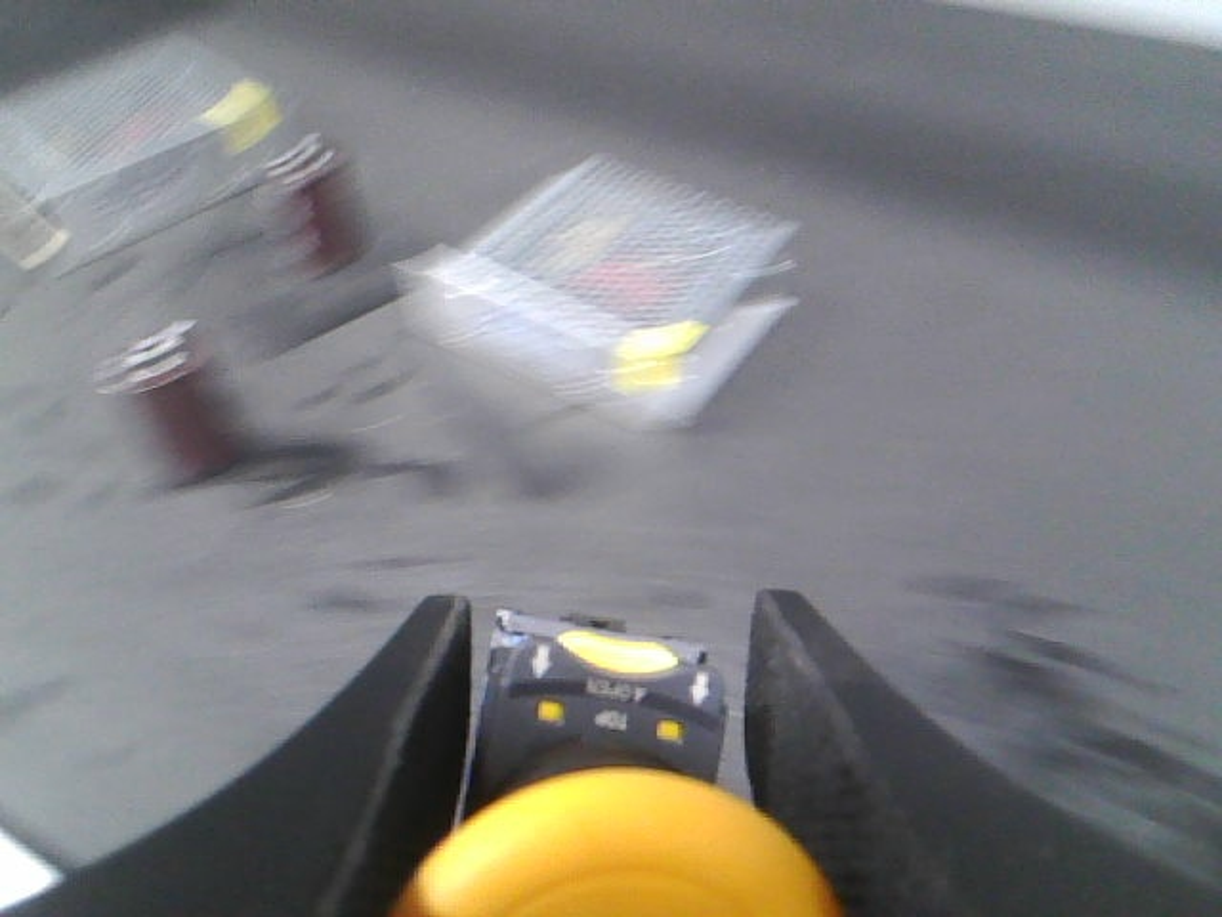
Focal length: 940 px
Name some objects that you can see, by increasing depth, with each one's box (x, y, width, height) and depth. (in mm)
- dark red cylinder: [97, 321, 144, 162]; 344 mm
- dark red cylinder: [260, 134, 107, 143]; 441 mm

